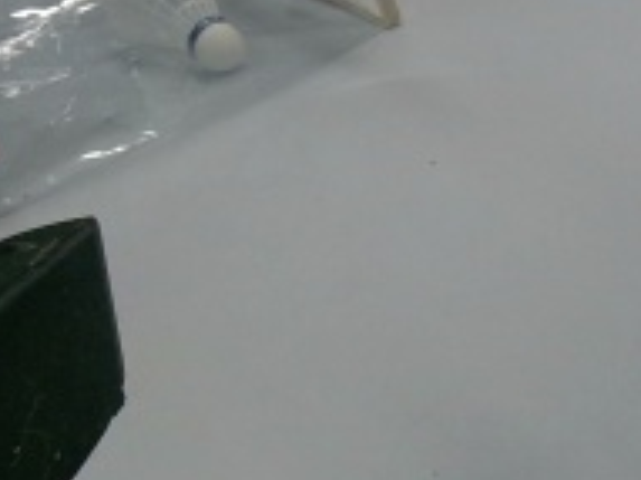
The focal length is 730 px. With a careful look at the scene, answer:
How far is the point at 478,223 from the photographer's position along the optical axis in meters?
0.275

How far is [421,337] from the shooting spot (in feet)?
0.783

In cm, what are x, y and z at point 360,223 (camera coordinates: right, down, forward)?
(1.7, -0.7, 28.9)

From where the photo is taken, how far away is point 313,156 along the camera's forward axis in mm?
330

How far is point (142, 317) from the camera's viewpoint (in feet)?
0.898

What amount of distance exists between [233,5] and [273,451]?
0.332 metres

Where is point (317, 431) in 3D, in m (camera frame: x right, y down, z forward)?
(0.000, 0.057, 0.220)

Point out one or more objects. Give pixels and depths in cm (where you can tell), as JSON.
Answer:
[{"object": "bag", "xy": [85, 38], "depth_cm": 47.3}, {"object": "white shuttlecock", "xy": [192, 18]}]

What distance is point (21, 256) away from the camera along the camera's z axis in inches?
3.28

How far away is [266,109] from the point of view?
1.207 feet

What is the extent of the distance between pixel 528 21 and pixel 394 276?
20.2cm

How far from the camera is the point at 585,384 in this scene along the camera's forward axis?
0.691ft

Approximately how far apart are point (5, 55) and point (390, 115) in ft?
0.870

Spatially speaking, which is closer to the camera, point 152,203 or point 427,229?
point 427,229

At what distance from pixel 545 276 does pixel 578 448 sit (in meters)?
0.069

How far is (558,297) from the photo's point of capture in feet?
0.783

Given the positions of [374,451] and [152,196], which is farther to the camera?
[152,196]
